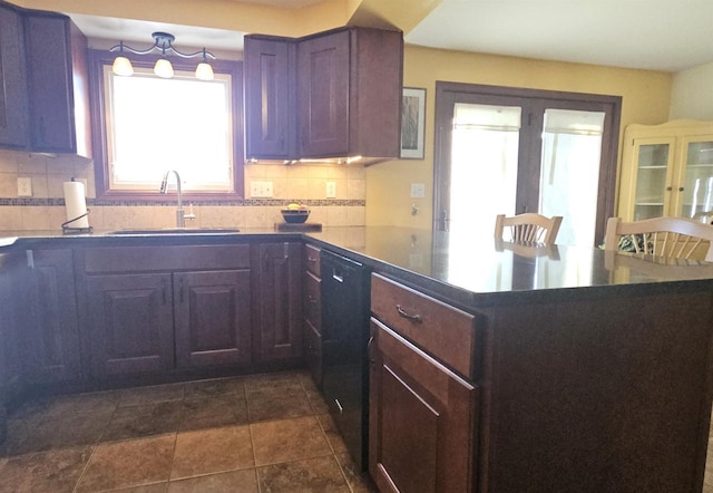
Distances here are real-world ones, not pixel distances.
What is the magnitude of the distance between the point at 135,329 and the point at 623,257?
228 centimetres

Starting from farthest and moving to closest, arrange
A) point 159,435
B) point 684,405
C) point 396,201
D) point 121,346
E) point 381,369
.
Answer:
point 396,201
point 121,346
point 159,435
point 381,369
point 684,405

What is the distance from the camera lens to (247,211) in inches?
115

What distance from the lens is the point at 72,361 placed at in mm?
2209

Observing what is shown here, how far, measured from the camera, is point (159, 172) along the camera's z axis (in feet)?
9.25

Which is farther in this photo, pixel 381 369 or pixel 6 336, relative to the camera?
pixel 6 336

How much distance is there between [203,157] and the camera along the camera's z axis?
9.43ft

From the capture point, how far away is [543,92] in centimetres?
353

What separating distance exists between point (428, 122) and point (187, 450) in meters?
2.72

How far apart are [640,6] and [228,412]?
10.9 feet

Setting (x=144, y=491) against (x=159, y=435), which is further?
(x=159, y=435)

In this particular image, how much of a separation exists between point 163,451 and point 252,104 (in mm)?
1941

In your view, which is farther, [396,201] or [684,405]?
[396,201]

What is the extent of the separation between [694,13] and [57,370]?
428cm

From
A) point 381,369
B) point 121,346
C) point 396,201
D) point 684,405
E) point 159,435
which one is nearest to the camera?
point 684,405

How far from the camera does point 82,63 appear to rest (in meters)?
2.56

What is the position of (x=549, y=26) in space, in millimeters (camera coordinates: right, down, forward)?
(1304, -1484, 2850)

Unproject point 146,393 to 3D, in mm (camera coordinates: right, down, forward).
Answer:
(-1134, 791, 2281)

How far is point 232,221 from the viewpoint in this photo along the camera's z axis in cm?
291

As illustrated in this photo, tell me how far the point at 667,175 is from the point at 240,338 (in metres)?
3.72

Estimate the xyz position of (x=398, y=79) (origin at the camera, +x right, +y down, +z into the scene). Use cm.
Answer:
(26, -102, 259)

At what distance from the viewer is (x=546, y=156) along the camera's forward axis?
3.63 metres

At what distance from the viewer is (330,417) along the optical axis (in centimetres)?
202
